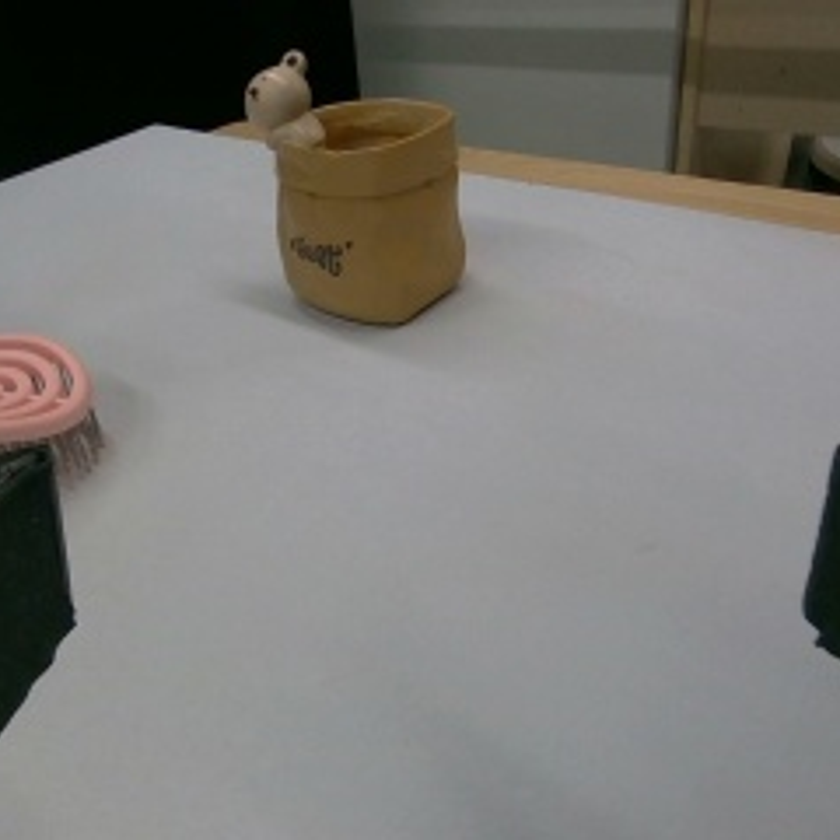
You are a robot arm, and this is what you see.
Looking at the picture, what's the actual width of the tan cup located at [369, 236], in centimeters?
7.5 cm
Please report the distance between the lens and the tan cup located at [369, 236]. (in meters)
0.302 m
